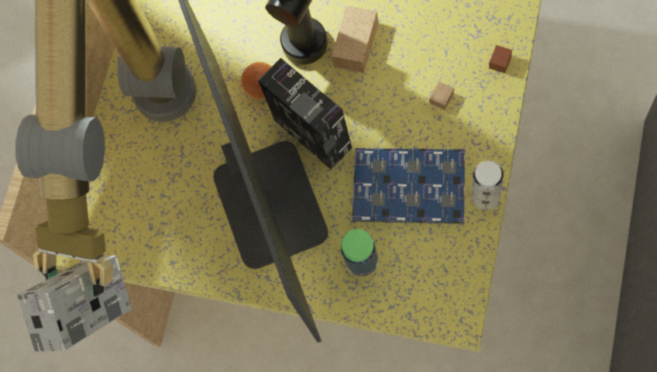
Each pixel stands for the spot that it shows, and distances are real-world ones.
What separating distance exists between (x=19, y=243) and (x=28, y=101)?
50.78 inches

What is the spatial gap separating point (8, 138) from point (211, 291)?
133.4 cm

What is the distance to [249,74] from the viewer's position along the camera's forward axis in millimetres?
2040

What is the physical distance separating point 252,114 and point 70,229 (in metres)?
0.56

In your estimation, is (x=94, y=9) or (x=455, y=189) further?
(x=455, y=189)

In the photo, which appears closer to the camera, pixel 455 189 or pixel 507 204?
pixel 455 189

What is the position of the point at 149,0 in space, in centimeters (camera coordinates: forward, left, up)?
(219.1, 36.7, 38.2)

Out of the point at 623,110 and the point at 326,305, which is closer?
the point at 326,305

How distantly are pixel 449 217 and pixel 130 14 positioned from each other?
67.7 cm

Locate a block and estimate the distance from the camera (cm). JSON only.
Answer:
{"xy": [442, 95], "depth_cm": 202.8}

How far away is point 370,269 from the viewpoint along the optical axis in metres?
1.92

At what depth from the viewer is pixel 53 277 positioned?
1691mm

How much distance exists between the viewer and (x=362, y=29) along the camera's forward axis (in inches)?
81.22

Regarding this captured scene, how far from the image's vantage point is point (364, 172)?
200.7 centimetres

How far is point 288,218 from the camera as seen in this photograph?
6.551ft

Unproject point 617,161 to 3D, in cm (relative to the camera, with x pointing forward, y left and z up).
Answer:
(284.3, -77.2, 6.5)

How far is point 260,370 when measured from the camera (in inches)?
109.00

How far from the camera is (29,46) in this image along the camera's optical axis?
3.15m
